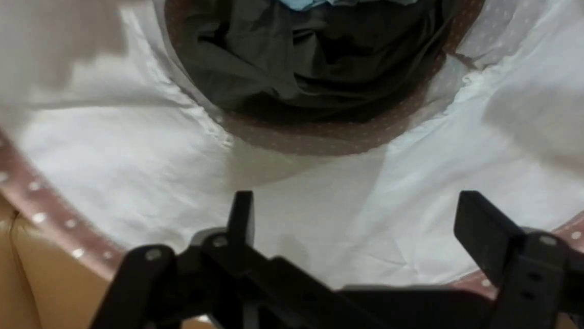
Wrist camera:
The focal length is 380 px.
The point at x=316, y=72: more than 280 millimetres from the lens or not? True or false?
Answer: True
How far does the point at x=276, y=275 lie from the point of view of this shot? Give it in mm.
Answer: 91 millimetres
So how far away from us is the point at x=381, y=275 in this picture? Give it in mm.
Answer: 302 millimetres
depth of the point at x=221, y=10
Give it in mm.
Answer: 366 millimetres
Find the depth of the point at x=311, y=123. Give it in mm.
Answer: 431 millimetres
